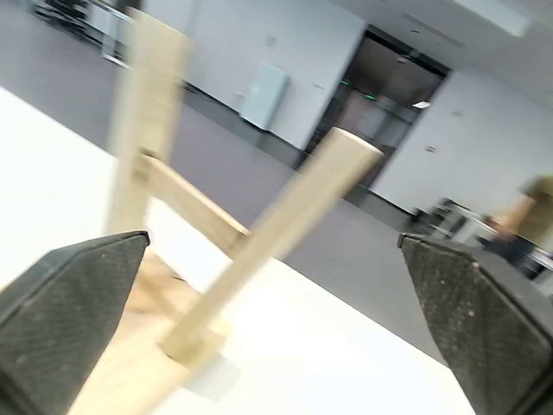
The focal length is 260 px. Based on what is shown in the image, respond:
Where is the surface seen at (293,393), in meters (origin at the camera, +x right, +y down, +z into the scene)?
(0.018, 0.171, 0.264)

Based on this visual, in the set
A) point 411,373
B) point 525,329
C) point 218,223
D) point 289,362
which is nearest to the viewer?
point 525,329

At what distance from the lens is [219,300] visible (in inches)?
8.05

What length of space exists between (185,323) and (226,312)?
9.0cm

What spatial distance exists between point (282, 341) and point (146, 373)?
0.150 m

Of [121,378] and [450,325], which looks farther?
[121,378]

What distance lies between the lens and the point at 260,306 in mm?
340

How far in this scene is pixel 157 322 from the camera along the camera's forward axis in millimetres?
250

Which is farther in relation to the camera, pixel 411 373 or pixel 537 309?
pixel 411 373

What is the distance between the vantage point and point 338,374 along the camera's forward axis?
309 mm

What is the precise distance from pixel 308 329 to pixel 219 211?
9.14 inches

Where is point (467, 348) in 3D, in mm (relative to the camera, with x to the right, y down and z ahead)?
(46, 30, 63)

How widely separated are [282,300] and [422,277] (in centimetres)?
30.2

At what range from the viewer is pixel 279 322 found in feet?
1.093

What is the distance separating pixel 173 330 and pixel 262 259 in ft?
0.380

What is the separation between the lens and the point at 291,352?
305mm

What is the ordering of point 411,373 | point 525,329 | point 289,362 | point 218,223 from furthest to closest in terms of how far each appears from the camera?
point 411,373, point 289,362, point 218,223, point 525,329

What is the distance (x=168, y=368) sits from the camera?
0.737 feet

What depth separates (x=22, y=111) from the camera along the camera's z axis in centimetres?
43.7

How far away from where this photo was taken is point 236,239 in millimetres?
185

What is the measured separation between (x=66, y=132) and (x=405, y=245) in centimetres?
56.3

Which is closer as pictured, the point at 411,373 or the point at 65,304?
the point at 65,304

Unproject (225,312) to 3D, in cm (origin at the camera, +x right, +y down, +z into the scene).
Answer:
(-5.8, 10.5, 30.9)
